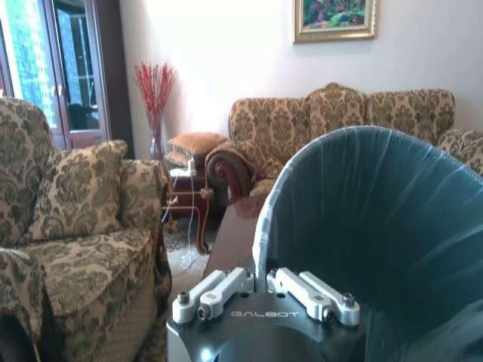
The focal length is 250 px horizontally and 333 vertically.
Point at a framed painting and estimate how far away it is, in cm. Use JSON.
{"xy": [321, 20], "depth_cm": 246.2}
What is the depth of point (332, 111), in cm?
230.4
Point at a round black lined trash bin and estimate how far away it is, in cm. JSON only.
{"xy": [371, 209], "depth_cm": 26.0}
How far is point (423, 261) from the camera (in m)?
0.25
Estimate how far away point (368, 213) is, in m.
0.26
